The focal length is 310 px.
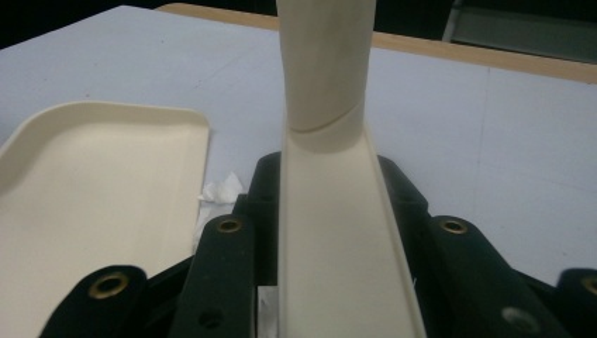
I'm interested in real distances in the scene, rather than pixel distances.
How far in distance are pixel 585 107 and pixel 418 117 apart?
0.135m

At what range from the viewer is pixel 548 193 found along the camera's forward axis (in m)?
0.180

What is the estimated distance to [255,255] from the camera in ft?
0.225

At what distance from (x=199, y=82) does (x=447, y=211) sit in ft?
0.776

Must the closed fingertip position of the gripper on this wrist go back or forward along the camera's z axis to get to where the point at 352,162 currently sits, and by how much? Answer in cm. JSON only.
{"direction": "back", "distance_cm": 1.9}

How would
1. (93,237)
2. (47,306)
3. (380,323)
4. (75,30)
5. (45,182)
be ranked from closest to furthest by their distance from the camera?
1. (380,323)
2. (47,306)
3. (93,237)
4. (45,182)
5. (75,30)

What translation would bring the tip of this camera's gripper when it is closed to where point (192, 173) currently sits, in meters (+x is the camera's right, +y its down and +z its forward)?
(-0.078, -0.006, 0.087)

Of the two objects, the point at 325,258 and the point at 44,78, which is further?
the point at 44,78

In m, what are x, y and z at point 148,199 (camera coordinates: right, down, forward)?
(-0.090, 0.018, 0.185)

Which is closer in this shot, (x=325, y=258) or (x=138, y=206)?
(x=325, y=258)

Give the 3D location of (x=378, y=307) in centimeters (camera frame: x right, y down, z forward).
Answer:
(1.7, 2.8, 6.3)

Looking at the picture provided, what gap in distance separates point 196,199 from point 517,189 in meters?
0.194

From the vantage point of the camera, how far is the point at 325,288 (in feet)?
0.217

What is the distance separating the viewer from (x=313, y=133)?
0.096 m

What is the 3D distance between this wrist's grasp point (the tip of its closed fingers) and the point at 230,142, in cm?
12.7

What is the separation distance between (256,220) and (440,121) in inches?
7.89

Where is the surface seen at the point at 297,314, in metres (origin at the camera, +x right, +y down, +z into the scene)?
(0.000, 0.030, 0.062)

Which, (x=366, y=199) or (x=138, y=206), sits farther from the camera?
(x=138, y=206)

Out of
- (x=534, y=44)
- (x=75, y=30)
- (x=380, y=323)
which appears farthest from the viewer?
(x=534, y=44)

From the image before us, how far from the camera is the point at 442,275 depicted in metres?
0.061

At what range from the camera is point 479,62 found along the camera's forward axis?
338mm

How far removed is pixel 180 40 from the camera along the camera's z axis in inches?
14.29

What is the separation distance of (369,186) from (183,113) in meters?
0.185

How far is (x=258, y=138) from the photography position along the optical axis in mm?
224

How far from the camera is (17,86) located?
0.289 m

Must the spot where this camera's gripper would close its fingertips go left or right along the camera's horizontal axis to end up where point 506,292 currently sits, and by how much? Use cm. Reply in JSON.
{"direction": "right", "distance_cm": 2.8}
